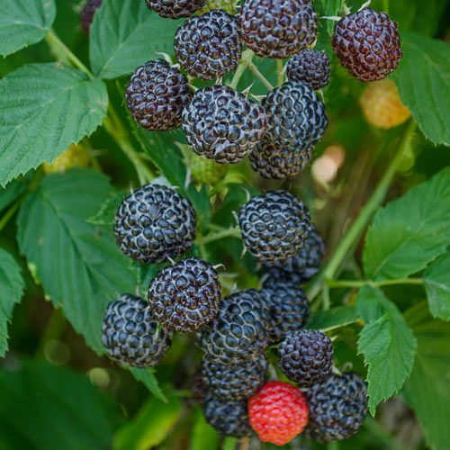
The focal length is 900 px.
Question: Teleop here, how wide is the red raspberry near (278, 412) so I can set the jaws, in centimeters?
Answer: 1.0 centimeters

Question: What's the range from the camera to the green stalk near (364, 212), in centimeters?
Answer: 18.5 centimeters

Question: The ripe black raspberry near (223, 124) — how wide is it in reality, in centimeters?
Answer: 1.3 centimeters

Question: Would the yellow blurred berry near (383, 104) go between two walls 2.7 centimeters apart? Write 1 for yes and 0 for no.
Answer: 1

